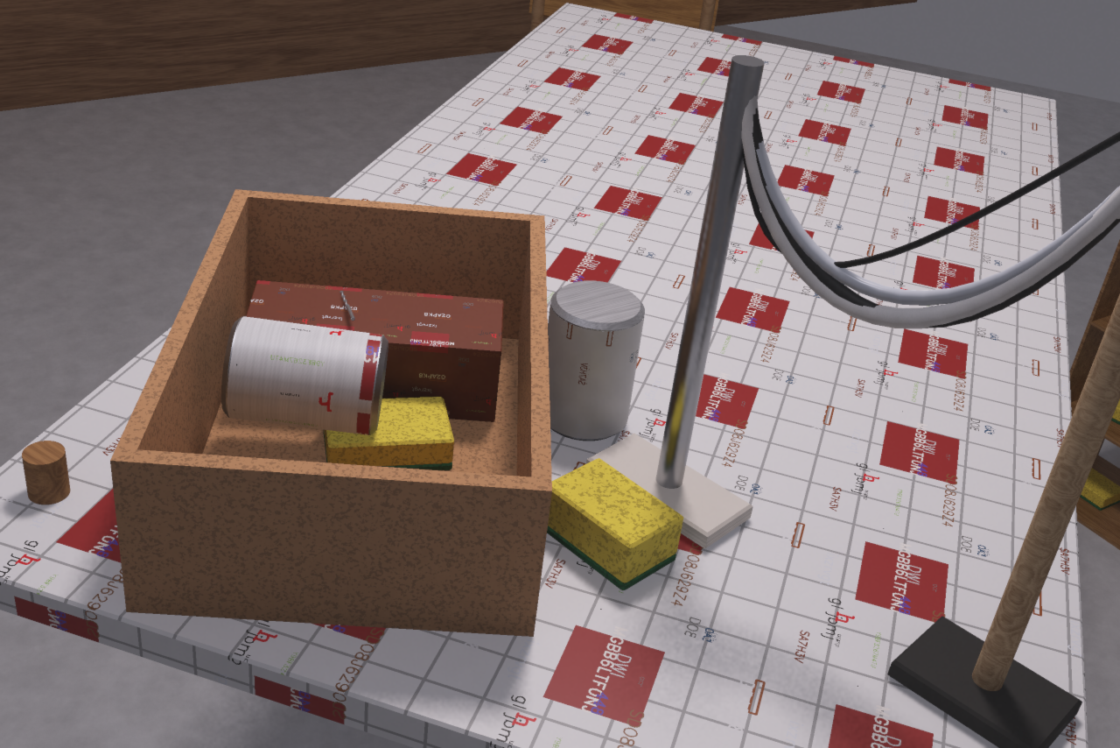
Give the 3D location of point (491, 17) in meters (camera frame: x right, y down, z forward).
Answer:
(-0.248, -1.282, 4.580)

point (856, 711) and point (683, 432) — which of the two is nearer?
point (856, 711)

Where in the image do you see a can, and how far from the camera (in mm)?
[592,358], 972 mm

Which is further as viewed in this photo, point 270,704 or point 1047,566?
point 270,704

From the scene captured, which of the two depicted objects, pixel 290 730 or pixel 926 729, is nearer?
pixel 926 729

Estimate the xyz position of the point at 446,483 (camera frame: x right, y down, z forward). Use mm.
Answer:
(-68, 65, 759)

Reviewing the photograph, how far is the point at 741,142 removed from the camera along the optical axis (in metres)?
0.805

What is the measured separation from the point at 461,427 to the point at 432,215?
18.6 cm

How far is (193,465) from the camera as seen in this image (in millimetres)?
748

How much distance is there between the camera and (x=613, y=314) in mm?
971

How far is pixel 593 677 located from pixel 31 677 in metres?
1.463

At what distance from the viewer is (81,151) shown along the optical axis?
3.580 meters

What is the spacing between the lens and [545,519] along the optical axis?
0.775 m

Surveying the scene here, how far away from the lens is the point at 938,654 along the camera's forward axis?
0.831m

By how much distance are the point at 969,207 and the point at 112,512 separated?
3.434 feet

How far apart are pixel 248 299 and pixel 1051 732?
711mm

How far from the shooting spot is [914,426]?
1.087m

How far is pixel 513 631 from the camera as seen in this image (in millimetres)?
824
